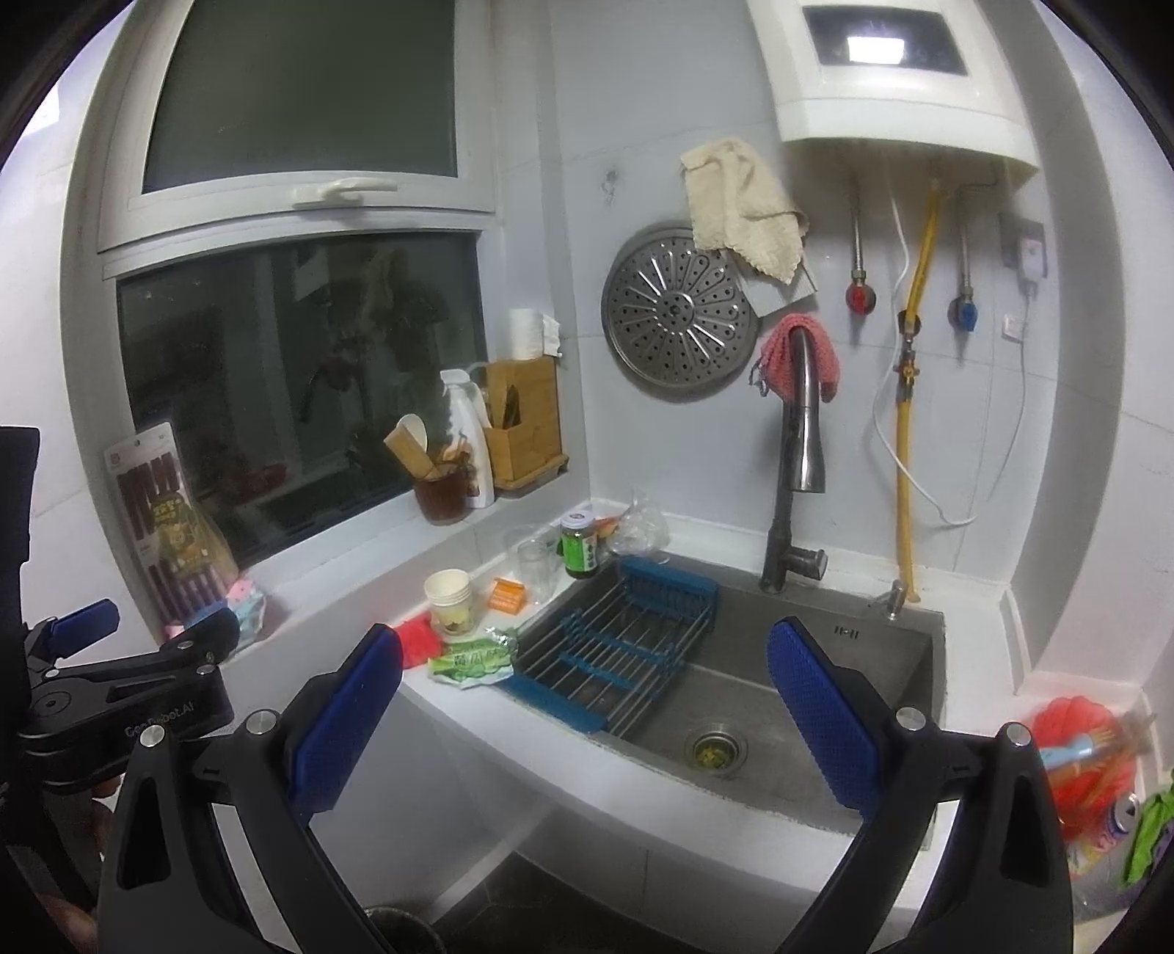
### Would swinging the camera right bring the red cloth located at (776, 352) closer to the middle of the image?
yes

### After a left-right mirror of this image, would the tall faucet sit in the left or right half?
left

